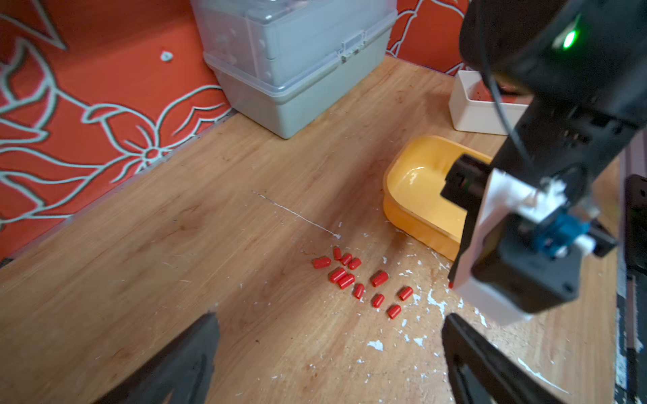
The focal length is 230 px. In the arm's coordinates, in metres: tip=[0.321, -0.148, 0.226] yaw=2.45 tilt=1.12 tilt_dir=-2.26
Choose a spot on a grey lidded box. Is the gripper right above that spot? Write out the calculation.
Grey lidded box: pixel (297, 69)
Where the gripper would land: (330, 359)
Offset right in the picture ≈ -0.049 m
Offset up in the picture ≈ 0.375 m
Picture right, in the arm's axes = (cos(yaw), sin(yaw)) = (cos(2.45), sin(2.45)) = (-0.770, 0.638)
Picture up, in the arm's axes = (-sin(yaw), cos(yaw)) = (-0.638, -0.770)
Move = offset right × picture right + offset up × picture up = -0.049 × (-0.770, 0.638) + 0.375 × (-0.638, -0.770) = (-0.202, -0.320) m
Goal = tip + move = (0.321, -0.148) + (-0.202, -0.320) = (0.119, -0.468) m
Length of the move = √((-0.202)² + (-0.320)²) = 0.378 m
Lined up (within 0.02 m)? 0.378 ≥ 0.02, so no
